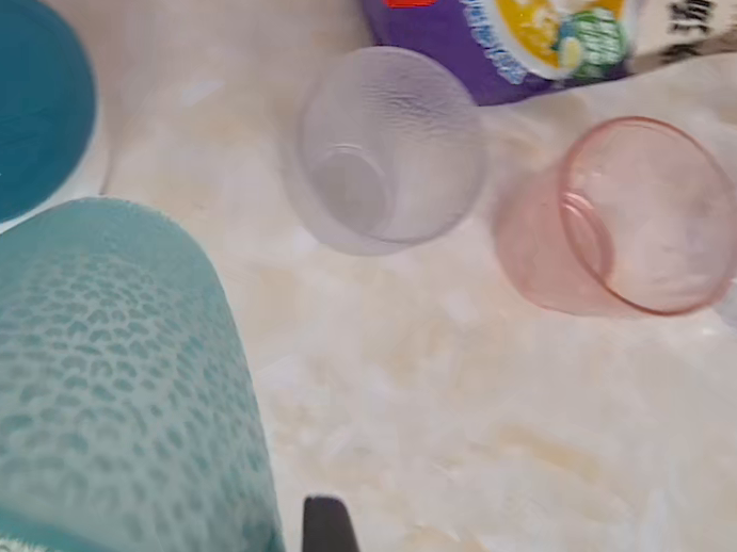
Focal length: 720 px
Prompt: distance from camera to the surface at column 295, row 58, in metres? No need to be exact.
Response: Around 0.35 m.

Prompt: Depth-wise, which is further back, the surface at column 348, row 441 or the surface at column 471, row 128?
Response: The surface at column 348, row 441 is the more distant one.

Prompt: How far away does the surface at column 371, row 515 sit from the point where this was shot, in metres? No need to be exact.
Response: Estimated at 0.32 m.

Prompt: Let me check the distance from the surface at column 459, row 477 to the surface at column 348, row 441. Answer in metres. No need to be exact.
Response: Looks like 0.05 m.

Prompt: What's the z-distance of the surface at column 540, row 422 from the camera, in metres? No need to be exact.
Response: Roughly 0.35 m.

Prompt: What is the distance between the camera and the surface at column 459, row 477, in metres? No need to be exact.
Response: Estimated at 0.34 m.

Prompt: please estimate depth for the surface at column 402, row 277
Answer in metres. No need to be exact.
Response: Maybe 0.34 m.

